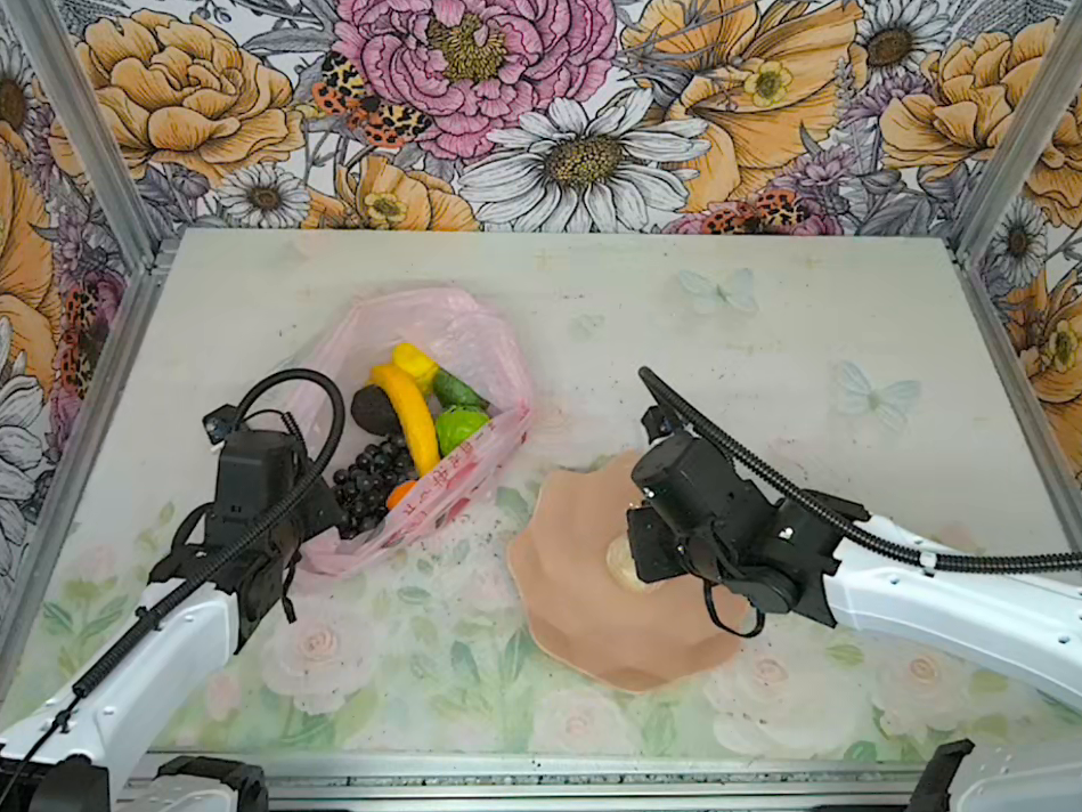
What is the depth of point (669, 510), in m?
0.653
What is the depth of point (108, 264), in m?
1.197
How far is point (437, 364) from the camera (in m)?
1.010
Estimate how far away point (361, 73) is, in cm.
107.1
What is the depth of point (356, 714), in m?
0.835
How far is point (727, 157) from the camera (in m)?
1.170
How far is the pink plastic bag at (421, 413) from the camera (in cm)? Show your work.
Edge pixels: (410, 539), (432, 287)
Real size ≈ 29.4 cm
Size in pixels = √((432 - 410)² + (539 - 287)²) = 253 px
Focal length ≈ 870 px
Distance = focal length × real size / size in pixels = 870 × 29.4 / 253 = 101.1 cm
